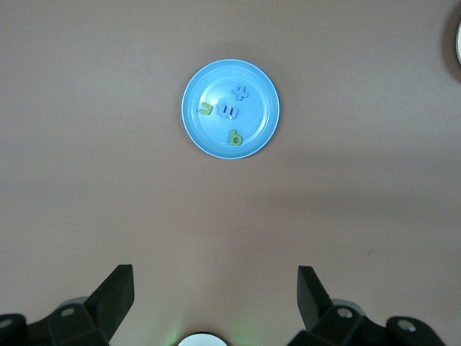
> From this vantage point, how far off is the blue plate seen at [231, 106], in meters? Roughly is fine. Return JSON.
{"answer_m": 0.59}
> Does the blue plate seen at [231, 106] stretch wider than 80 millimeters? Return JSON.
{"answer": true}
